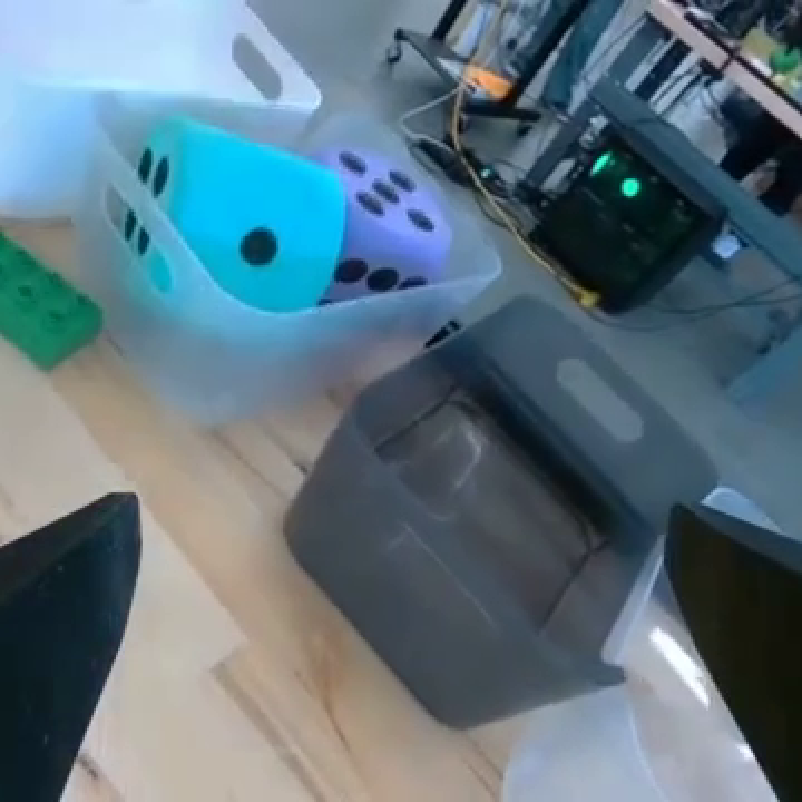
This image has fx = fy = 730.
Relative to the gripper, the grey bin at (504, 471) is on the right.
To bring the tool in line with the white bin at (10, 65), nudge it left.
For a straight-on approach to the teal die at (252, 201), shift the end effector two inches left and one inch up.
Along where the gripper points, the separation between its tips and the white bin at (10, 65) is nine inches.
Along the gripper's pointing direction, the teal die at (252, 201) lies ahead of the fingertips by eight inches.
